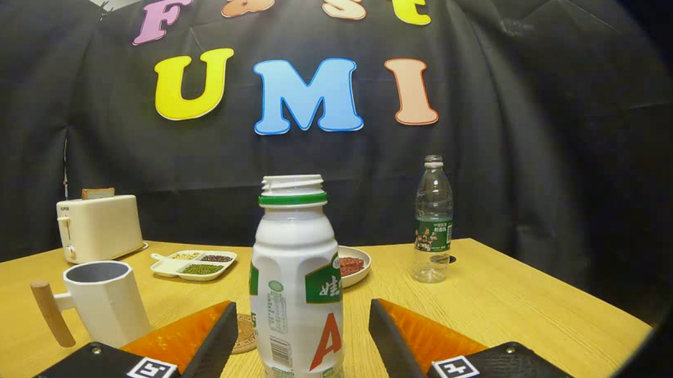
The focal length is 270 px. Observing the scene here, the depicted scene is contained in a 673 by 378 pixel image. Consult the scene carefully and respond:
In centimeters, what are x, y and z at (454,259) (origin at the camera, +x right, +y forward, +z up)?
(25.7, 52.3, -16.9)

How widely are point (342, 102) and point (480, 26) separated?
71.0cm

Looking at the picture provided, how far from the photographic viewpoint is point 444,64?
30.01 inches

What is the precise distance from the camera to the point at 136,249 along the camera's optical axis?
524 mm

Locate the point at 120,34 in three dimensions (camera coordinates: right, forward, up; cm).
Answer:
(-86.3, 66.2, 77.6)

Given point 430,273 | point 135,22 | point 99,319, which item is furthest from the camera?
point 135,22

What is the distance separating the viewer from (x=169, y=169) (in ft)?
2.34

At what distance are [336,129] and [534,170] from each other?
677mm

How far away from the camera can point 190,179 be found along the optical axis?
722mm

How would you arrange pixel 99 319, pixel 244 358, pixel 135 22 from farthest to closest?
1. pixel 135 22
2. pixel 244 358
3. pixel 99 319

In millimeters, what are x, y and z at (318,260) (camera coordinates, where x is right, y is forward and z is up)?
(-9, 140, -44)

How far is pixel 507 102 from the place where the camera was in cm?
75.1

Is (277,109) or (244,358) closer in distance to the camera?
(244,358)

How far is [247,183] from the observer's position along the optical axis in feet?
2.42

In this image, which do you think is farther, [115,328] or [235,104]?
[235,104]

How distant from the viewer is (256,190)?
0.74m

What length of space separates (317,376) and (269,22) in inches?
39.58

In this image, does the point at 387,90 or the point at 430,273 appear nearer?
the point at 430,273

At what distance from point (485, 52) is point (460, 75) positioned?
7.52 inches

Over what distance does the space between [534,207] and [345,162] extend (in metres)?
0.66

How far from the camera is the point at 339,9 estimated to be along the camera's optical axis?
74.1cm

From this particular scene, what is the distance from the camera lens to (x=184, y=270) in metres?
0.40

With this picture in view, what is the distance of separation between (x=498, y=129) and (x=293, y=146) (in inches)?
26.14
